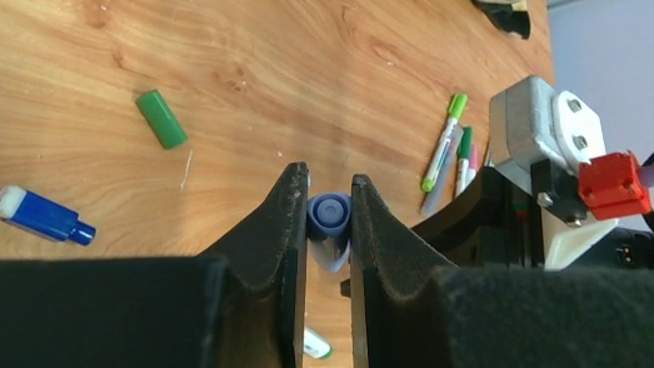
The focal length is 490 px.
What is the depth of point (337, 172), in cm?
35.8
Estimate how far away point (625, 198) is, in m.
0.17
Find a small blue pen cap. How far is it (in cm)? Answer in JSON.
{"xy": [20, 207], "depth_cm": 18.8}
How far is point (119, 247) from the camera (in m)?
0.23
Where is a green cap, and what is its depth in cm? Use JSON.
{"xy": [459, 100], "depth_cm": 52.6}
